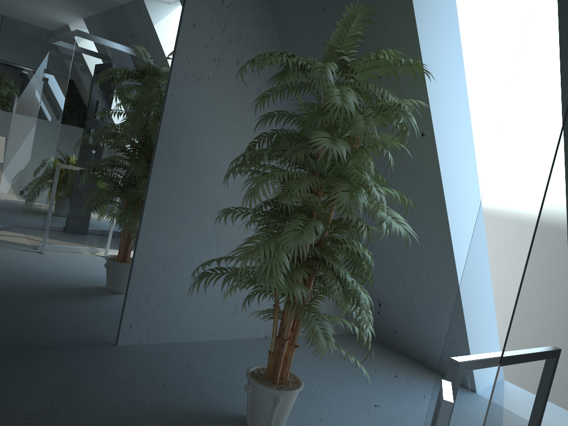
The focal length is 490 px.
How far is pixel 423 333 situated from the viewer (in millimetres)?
3664

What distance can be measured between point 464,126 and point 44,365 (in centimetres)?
261

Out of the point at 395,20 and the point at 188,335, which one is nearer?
the point at 395,20

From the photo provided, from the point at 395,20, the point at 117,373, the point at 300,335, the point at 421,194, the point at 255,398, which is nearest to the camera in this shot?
the point at 255,398

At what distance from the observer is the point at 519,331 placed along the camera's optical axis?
0.65 meters

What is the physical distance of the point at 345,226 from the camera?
244 centimetres

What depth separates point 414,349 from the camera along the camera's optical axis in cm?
388

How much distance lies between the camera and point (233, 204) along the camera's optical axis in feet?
10.8

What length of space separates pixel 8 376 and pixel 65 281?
561 mm

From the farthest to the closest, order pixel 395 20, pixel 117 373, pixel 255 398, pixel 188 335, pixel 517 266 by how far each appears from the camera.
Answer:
pixel 188 335, pixel 117 373, pixel 395 20, pixel 255 398, pixel 517 266

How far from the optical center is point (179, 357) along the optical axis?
301 centimetres

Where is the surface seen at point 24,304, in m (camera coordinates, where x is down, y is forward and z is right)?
(0.49, 2.63, -1.39)

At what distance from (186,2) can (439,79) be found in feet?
4.87

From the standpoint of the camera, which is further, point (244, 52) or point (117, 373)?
point (244, 52)

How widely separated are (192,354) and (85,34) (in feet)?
6.39

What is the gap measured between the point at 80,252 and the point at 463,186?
2.24 meters

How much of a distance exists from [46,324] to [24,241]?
1.63ft

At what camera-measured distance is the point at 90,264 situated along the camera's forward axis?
2806 millimetres

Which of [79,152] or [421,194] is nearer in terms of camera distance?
[79,152]

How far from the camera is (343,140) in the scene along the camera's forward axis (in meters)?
2.18

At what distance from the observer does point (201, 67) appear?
9.70 ft

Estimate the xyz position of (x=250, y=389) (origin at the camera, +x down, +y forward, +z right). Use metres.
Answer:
(0.83, 2.32, -0.16)

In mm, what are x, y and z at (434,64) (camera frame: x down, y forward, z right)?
(-761, 2524, 770)
